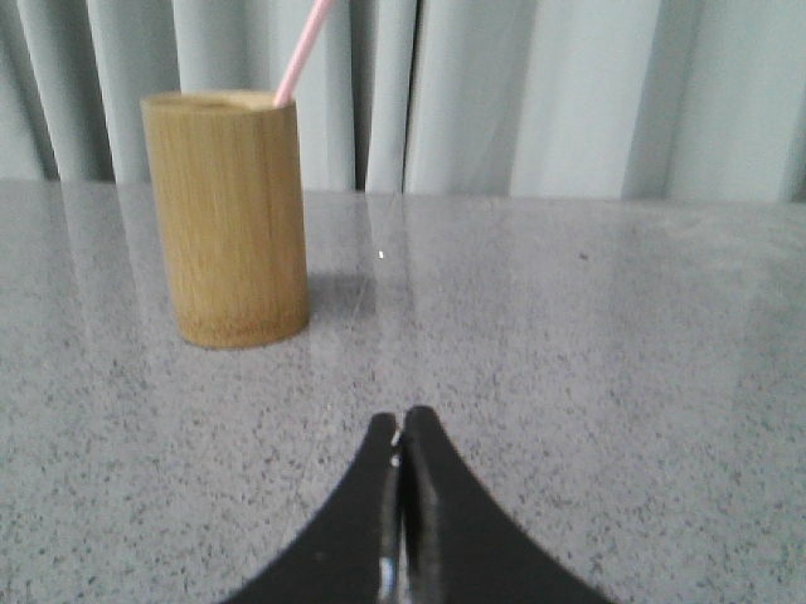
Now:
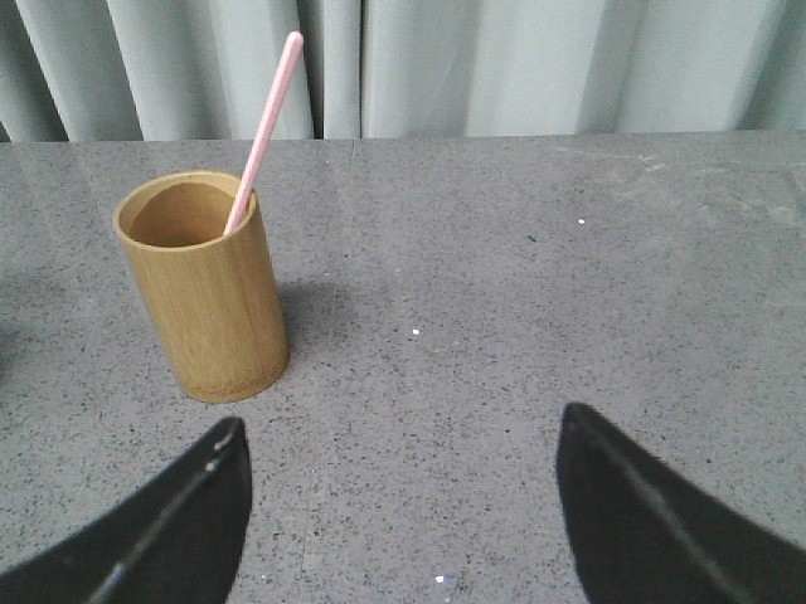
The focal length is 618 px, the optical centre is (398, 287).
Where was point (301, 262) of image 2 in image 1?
[332, 259]
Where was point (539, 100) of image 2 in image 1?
[584, 163]
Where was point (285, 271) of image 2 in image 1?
[313, 263]
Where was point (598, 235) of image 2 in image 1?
[658, 258]
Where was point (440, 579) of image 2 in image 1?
hidden
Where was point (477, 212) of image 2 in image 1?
[522, 238]
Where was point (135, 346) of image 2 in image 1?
[138, 305]
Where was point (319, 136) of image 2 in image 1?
[360, 188]
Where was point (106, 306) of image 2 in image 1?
[116, 278]
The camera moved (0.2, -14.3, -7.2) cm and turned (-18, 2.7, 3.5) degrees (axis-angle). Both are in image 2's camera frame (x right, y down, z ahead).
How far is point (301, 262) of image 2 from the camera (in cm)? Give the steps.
Match in image 1: (332, 259)
Lens distortion: small
Without the rotation = (332, 259) rotated by (18, -2.7, -3.5) degrees = (289, 59)
Shift in y = 59 − 262 = -203 px
Pixels from centre = 59 − 287 = -228 px
Depth = (focal length × move down − pixels from centre × move ahead) / shift = (618 × (-14.3) − (-228) × (-7.2)) / (-203) = (-8837.4 − 1641.6) / (-203) = -10479 / (-203) = 51.6 cm
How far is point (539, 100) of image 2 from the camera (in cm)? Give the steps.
Match in image 1: (584, 163)
Lens distortion: small
Without the rotation = (584, 163) rotated by (18, -2.7, -3.5) degrees = (559, -69)
Shift in y = -69 − 100 = -169 px
Pixels from centre = -69 − 287 = -356 px
Depth = (focal length × move down − pixels from centre × move ahead) / shift = (618 × (-14.3) − (-356) × (-7.2)) / (-169) = (-8837.4 − 2563.2) / (-169) = -11400.6 / (-169) = 67.5 cm
